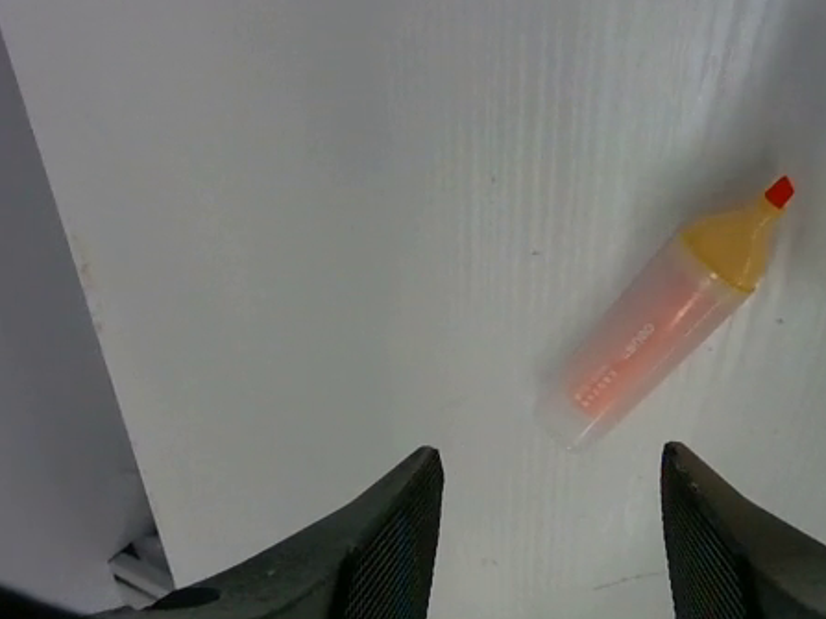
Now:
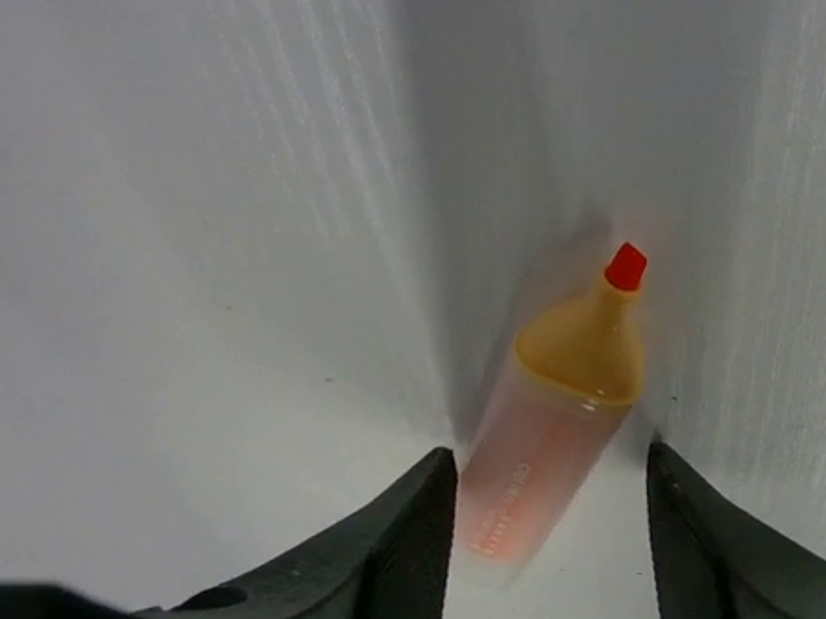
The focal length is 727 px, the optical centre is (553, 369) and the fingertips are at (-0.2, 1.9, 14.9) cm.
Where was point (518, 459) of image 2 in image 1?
[647, 319]
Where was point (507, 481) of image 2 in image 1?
[629, 337]
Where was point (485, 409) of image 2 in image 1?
[639, 272]
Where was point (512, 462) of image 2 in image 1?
[640, 322]
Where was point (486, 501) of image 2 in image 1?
[604, 354]
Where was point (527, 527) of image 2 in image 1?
[627, 388]
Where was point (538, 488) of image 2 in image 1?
[652, 351]
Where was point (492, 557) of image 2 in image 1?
[586, 410]
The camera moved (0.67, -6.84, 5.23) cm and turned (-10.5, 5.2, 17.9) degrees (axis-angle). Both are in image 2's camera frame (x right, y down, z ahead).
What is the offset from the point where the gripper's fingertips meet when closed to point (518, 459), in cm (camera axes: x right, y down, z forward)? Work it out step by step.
Same point in image 1: (647, 319)
Lens distortion: small
Corrected for the turn = (647, 319) rotated by (10.5, -5.2, -17.9) degrees = (542, 168)
Parallax in y = 168 - 459 = -291 px
Pixels from centre = 168 - 369 = -201 px
Depth = (focal length · move down - pixels from centre · move ahead) / parallax = (727 · (-6.84) - (-201) · 5.23) / (-291) = (-4972.68 - (-1051.23)) / (-291) = -3921.45 / (-291) = 13.5 cm
Right of the camera = (x - centre x) · depth / focal length = (518 - 553) · 13.5 / 727 = -0.6 cm
Down from the camera = (y - centre y) · depth / focal length = (459 - 369) · 13.5 / 727 = 1.7 cm
From the fingertips = (right, down, depth) - fingertips = (-0.6, 1.7, 13.5) - (-0.2, 1.9, 14.9) = (-0.4, -0.2, -1.4) cm
Is that point where the fingertips would close? maybe
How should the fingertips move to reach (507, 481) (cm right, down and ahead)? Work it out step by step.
Same point in image 1: (629, 337)
Lens distortion: small
Corrected for the turn = (629, 337) rotated by (10.5, -5.2, -17.9) degrees = (530, 191)
Parallax in y = 191 - 481 = -290 px
Pixels from centre = 191 - 369 = -178 px
Depth = (focal length · move down - pixels from centre · move ahead) / parallax = (727 · (-6.84) - (-178) · 5.23) / (-290) = (-4972.68 - (-930.94)) / (-290) = -4041.74 / (-290) = 13.9 cm
Right of the camera = (x - centre x) · depth / focal length = (507 - 553) · 13.9 / 727 = -0.9 cm
Down from the camera = (y - centre y) · depth / focal length = (481 - 369) · 13.9 / 727 = 2.1 cm
From the fingertips = (right, down, depth) - fingertips = (-0.9, 2.1, 13.9) - (-0.2, 1.9, 14.9) = (-0.7, 0.2, -1.0) cm
Is that point where the fingertips would close? yes
